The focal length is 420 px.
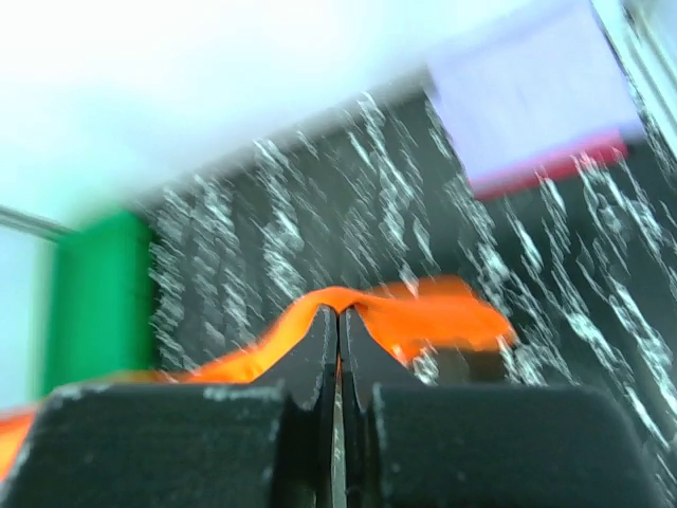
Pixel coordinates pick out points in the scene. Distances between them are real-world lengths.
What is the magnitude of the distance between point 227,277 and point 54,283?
0.436 m

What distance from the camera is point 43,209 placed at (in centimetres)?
85.9

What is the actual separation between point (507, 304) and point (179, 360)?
593 millimetres

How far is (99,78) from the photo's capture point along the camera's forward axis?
1.958 feet

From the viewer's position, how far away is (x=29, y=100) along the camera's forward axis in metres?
0.607

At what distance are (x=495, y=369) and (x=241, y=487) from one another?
58.9cm

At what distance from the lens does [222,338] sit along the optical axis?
2.487 feet

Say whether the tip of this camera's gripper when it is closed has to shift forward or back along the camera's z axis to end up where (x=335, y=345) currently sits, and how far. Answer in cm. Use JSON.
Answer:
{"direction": "back", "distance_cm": 4.5}

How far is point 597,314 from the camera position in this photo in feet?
1.743

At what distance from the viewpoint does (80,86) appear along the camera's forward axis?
23.70 inches

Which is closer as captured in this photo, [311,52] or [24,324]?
[311,52]

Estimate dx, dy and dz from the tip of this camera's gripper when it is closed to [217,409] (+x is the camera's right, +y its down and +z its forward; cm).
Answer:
(-0.8, -0.7, -11.6)

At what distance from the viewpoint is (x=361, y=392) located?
73 millimetres

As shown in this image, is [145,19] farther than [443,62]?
No

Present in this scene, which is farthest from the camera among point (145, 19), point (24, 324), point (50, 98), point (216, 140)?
point (24, 324)

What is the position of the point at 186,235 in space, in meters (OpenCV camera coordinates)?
(-0.328, -0.048, 0.868)

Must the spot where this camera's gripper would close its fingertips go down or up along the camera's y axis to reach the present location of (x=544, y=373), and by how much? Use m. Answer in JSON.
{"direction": "down", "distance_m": 0.130}

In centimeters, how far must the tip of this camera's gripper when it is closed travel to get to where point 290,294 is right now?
58.5

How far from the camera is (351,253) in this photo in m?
0.699

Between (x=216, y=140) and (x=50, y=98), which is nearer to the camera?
(x=50, y=98)

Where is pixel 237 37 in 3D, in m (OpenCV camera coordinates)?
(-0.148, -0.310, 0.577)

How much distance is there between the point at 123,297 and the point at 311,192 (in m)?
0.468

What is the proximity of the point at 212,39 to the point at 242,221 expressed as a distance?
0.336 m

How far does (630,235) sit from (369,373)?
592 millimetres

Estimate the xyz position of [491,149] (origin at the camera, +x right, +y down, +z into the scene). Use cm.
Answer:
(22.2, -16.2, 61.5)

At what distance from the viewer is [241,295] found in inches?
30.18

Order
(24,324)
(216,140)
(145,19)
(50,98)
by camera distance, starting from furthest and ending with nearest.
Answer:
(24,324) > (216,140) > (50,98) > (145,19)
